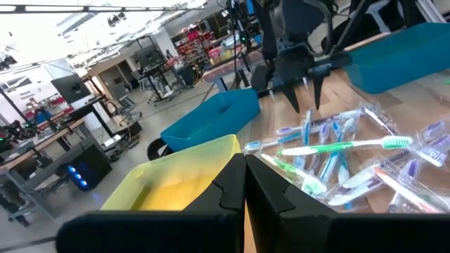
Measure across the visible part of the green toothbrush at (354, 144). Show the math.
Physical size ≈ 20.5 cm
Edges: (282, 149), (413, 141)
Size in pixels = sqrt((413 - 282)^2 + (149 - 141)^2) = 131 px
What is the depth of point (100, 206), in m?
2.704
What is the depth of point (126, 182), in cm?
48.9
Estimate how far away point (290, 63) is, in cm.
38.8
